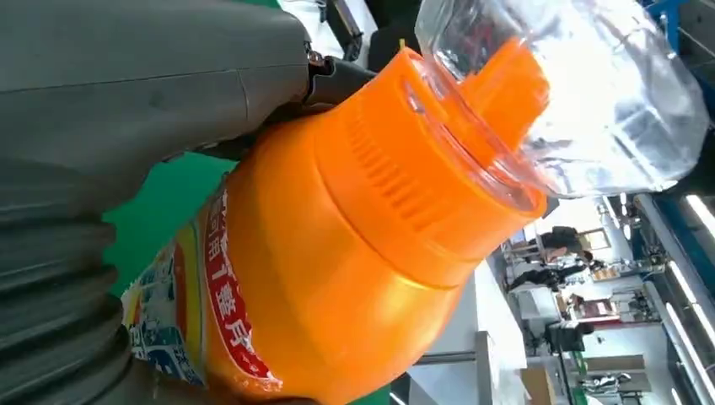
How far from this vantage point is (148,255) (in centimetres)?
32.6

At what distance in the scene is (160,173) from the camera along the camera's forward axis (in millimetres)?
361

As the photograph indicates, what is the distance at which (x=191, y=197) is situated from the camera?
1.264 ft
